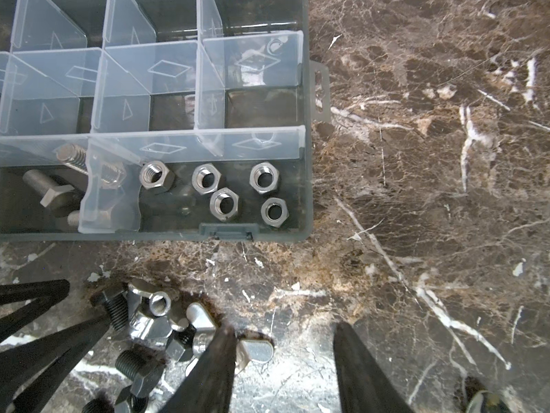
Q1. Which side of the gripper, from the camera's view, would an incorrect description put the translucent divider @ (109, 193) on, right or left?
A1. right

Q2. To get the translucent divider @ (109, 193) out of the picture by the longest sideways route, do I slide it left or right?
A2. right

